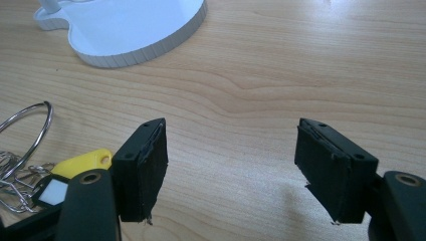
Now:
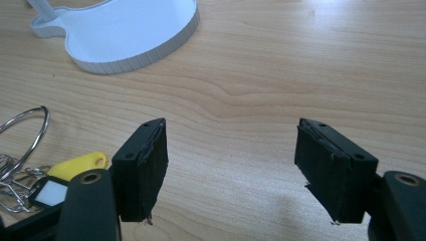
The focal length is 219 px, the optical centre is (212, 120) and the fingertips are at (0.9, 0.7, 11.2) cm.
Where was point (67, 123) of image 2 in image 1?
[71, 119]
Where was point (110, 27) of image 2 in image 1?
[114, 19]
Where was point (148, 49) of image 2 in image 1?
[153, 42]
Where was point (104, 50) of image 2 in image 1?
[109, 43]
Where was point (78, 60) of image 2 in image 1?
[82, 54]
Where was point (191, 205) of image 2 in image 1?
[201, 206]
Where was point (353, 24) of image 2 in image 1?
[373, 12]
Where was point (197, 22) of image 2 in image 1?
[205, 13]
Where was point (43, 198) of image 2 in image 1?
[47, 197]
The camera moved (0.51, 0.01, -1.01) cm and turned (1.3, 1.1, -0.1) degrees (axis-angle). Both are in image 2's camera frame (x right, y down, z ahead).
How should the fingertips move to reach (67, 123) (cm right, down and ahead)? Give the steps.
Same point in image 1: (71, 119)
Lens distortion: small
Corrected for the turn = (71, 119) rotated by (-1.3, -1.1, 0.1) degrees = (65, 124)
Parallax in x = 65 − 67 = -2 px, too small to triangulate
Depth by eye ≈ 20.2 cm
Right of the camera = (x − centre x) × depth ÷ focal length = (67 − 212) × 20.2 ÷ 219 = -13.4 cm
Down from the camera = (y − centre y) × depth ÷ focal length = (123 − 120) × 20.2 ÷ 219 = 0.3 cm
From the fingertips = (right, down, depth) − fingertips = (-13.4, 0.3, 20.2) − (0.9, 0.7, 11.2) = (-14.3, -0.4, 9.0) cm
Between the fingers? no
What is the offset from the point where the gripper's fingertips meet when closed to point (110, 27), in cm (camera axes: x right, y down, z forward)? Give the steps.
Same point in image 1: (114, 19)
Lens distortion: small
Corrected for the turn = (114, 19) rotated by (-1.3, -1.1, 0.1) degrees = (110, 24)
Parallax in y = 24 − 27 = -3 px, too small to triangulate
Depth by eye ≈ 27.0 cm
Right of the camera ≈ -12.8 cm
Down from the camera ≈ -11.5 cm
From the fingertips = (right, down, depth) − fingertips = (-12.8, -11.5, 27.0) − (0.9, 0.7, 11.2) = (-13.7, -12.2, 15.8) cm
Between the fingers? no
